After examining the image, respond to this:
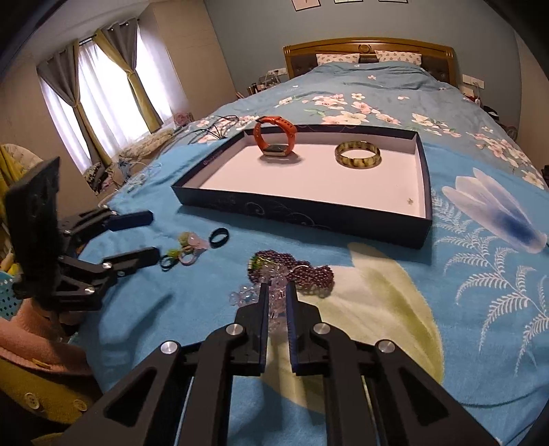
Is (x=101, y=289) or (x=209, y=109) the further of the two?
(x=209, y=109)

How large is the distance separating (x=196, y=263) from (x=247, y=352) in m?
0.141

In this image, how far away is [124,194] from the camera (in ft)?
1.307

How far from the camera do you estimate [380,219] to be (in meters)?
0.140

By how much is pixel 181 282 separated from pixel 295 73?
2.501 metres

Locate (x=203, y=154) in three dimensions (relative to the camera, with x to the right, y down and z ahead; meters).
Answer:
(-0.148, -0.169, 0.389)

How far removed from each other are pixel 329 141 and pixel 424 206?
0.187 m

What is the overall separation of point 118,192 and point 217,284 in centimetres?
46.4

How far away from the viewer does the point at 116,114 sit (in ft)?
5.122

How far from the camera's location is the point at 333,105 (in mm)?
585

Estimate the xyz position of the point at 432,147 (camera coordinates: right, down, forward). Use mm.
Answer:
(227, -130, 221)

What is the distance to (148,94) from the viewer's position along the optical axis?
1.780 meters

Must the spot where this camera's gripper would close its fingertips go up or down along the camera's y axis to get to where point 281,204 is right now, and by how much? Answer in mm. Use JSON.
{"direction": "up", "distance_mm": 65}

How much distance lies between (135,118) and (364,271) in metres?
2.806

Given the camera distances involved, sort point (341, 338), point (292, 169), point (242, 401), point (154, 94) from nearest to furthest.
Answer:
1. point (341, 338)
2. point (242, 401)
3. point (292, 169)
4. point (154, 94)

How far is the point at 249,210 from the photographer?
21.1cm

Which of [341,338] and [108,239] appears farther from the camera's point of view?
[108,239]

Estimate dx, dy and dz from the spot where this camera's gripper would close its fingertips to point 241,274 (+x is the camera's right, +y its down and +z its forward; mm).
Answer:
(-29, -6, 42)

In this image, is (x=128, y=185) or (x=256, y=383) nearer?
(x=256, y=383)

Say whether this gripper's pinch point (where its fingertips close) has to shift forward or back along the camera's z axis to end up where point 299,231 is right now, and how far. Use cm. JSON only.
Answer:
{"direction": "forward", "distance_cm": 5.7}

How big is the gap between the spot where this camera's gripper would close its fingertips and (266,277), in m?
0.021

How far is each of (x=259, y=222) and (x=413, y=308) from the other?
158 mm

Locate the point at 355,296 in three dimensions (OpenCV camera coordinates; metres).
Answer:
(0.055, 0.040, 0.133)

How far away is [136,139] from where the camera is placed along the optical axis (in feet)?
6.309

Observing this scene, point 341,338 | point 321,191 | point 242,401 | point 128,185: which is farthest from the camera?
point 128,185

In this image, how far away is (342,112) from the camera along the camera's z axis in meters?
0.526

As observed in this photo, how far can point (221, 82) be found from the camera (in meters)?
2.208
